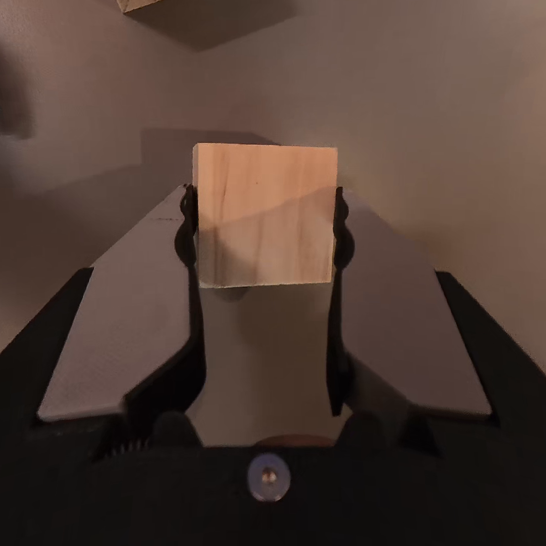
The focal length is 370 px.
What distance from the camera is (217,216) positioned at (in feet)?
0.408

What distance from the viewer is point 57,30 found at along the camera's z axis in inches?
5.32

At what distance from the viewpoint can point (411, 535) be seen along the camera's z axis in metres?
0.050

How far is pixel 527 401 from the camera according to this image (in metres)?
0.068

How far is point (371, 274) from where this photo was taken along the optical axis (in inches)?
3.63

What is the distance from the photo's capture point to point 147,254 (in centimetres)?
9.6

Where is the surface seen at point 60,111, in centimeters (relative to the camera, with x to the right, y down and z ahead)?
(-8.9, -6.8, 14.5)

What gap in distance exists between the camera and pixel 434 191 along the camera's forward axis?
0.203 m

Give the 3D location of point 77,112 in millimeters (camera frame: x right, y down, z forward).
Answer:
(-83, -69, 146)

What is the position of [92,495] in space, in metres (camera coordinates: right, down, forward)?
(-0.023, 0.028, 0.052)

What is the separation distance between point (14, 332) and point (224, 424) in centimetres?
11.3

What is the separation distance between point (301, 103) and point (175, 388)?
0.146 m

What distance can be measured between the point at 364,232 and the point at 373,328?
0.036 meters

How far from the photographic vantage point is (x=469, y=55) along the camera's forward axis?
0.184m

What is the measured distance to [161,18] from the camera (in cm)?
14.3

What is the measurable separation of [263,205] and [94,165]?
8.3cm
